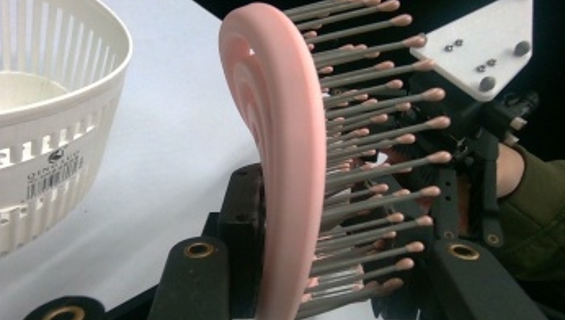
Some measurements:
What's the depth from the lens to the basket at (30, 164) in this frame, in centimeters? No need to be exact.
15 cm.
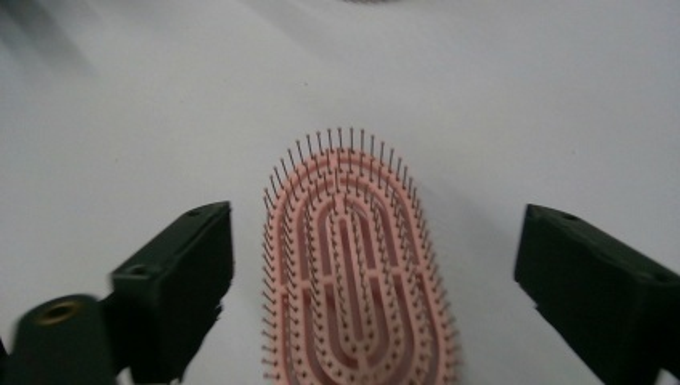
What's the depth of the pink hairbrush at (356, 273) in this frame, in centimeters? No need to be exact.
14 cm.
